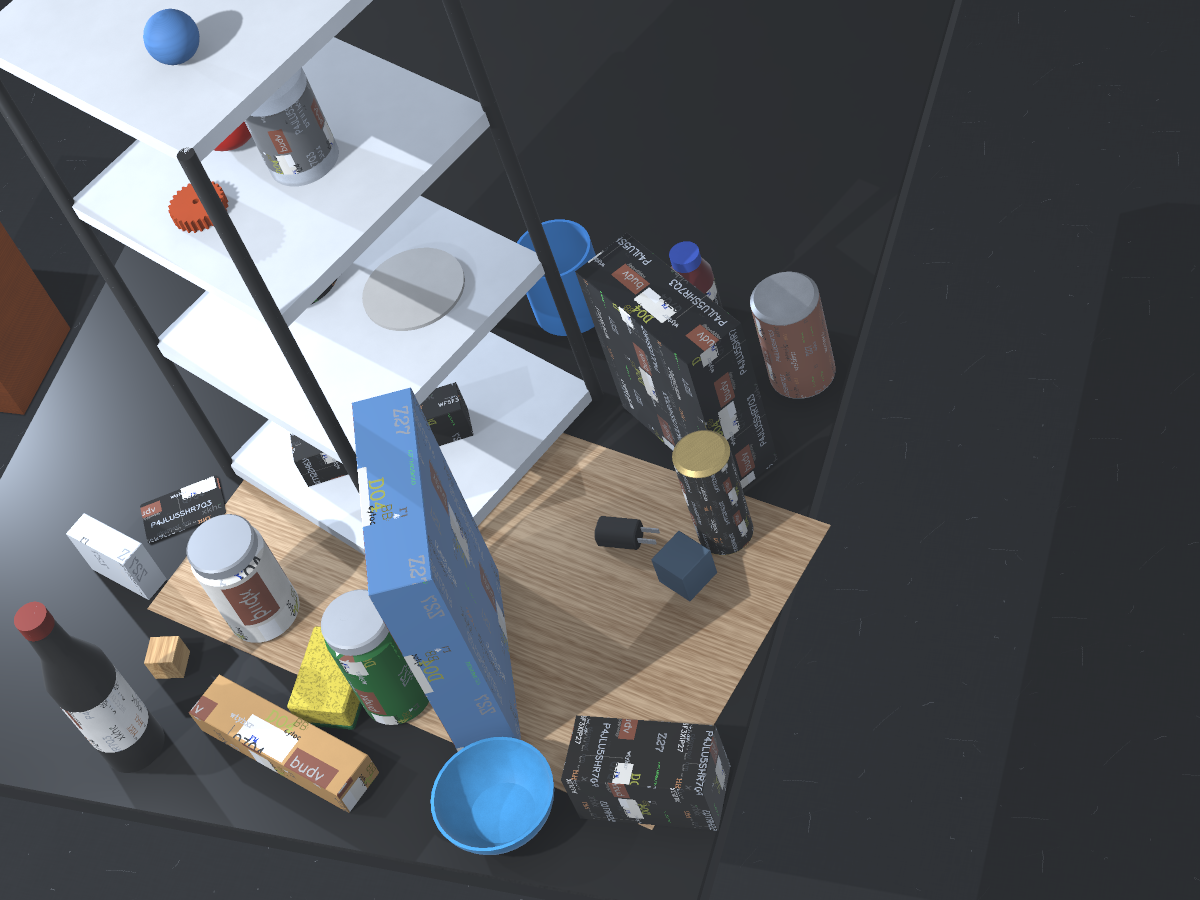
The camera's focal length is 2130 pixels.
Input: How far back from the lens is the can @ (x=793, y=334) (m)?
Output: Approximately 2.01 m
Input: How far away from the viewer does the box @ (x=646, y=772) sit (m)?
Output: Approximately 1.80 m
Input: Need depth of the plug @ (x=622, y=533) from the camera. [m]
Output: Approximately 2.01 m
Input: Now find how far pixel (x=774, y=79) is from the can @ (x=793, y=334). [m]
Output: Approximately 0.47 m
